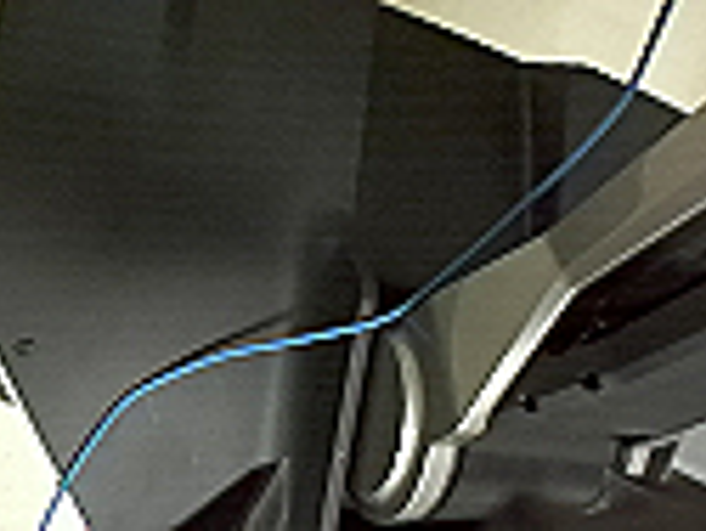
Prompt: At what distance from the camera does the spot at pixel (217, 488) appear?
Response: 12 inches

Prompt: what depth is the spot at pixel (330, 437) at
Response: 12 inches

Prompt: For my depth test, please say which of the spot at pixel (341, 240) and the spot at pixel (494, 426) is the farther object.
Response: the spot at pixel (341, 240)

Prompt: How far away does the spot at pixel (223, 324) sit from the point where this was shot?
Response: 13 inches

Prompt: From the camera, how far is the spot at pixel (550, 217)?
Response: 18 inches

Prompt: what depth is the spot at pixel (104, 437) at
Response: 12 inches

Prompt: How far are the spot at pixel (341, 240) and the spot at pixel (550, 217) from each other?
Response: 8 inches

